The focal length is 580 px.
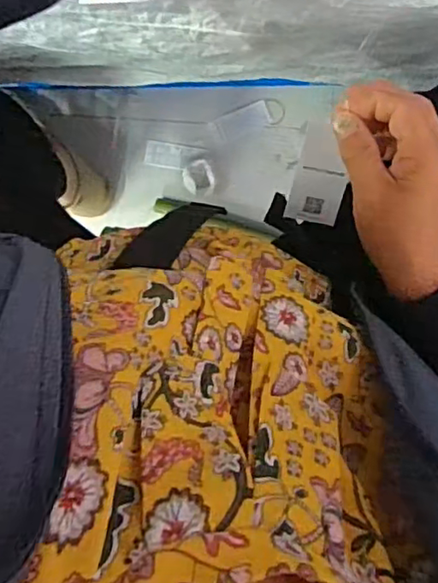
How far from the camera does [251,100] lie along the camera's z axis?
2.775ft

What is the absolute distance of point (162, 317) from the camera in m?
0.27

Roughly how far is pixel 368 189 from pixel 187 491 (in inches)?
8.57

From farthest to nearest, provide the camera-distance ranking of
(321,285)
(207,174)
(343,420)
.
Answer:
(207,174) > (321,285) > (343,420)

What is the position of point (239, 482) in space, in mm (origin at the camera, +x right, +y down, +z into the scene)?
(8, 59, 202)

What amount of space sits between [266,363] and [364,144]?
162mm

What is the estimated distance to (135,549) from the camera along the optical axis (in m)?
0.18

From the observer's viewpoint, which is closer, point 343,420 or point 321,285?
point 343,420

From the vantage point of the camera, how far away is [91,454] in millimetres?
195

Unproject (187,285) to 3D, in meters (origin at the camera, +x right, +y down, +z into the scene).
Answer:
(-0.014, -0.004, 0.290)

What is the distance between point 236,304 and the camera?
0.976 ft

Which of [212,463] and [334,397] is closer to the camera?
[212,463]

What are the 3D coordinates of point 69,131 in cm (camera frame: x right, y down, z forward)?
(-22.1, -24.3, 88.8)

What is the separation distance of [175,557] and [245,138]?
0.75 meters

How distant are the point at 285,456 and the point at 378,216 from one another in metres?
0.17

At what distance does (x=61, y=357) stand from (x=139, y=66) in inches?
19.46

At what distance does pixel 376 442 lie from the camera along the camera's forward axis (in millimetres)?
267

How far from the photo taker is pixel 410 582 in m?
0.22

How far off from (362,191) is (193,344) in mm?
155

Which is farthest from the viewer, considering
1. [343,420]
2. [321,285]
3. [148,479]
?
[321,285]

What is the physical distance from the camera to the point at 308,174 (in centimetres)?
47.0

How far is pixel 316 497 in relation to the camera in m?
0.22

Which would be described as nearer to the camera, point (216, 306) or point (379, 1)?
point (216, 306)
